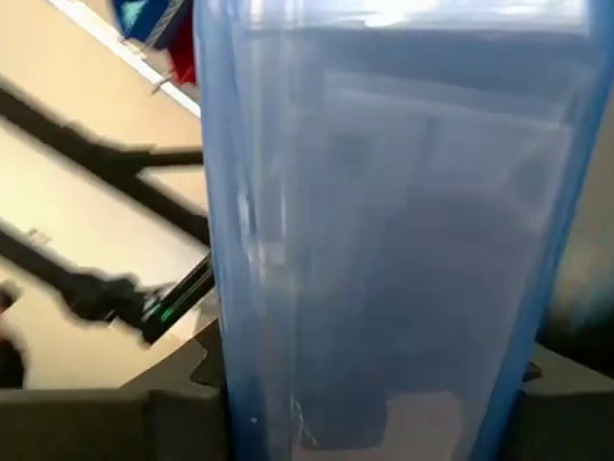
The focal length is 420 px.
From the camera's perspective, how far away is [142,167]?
55.4cm

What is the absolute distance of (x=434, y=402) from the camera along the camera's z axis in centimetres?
6.0

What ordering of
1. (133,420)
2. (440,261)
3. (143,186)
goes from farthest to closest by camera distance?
(143,186) > (440,261) > (133,420)

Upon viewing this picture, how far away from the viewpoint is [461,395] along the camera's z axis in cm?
5.9

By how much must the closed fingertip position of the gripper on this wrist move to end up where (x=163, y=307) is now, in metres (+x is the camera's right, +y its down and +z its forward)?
(-0.264, 0.118, 0.615)

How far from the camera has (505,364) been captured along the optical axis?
0.202 feet

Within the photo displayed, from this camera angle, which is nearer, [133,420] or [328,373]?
[133,420]

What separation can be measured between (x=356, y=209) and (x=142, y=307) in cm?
76.4

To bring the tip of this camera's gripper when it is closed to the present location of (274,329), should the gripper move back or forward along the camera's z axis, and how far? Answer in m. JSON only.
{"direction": "back", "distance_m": 0.051}

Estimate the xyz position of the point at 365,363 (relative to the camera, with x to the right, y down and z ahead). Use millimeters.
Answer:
(8, 19, 59)

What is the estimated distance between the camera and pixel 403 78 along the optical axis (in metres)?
0.048

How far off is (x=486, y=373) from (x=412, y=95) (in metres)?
0.040

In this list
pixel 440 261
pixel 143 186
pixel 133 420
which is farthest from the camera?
pixel 143 186

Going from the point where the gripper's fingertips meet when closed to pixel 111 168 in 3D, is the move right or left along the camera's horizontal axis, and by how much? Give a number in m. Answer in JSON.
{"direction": "left", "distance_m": 0.274}

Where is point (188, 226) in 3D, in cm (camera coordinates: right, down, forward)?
(-17.7, -0.7, 61.4)

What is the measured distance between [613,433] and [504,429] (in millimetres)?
21

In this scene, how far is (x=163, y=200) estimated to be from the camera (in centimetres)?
59.2

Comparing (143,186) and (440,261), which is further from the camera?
(143,186)

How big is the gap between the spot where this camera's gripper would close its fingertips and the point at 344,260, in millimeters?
57

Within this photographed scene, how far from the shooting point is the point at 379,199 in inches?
2.05

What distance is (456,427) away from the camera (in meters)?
0.061

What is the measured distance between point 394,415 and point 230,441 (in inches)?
0.98

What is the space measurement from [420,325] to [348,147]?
0.086 ft

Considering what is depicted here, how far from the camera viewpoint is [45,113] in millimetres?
526

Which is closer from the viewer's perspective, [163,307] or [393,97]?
[393,97]

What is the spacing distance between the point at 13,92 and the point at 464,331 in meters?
0.631

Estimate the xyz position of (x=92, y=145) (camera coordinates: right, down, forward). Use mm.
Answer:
(-282, -112, 538)
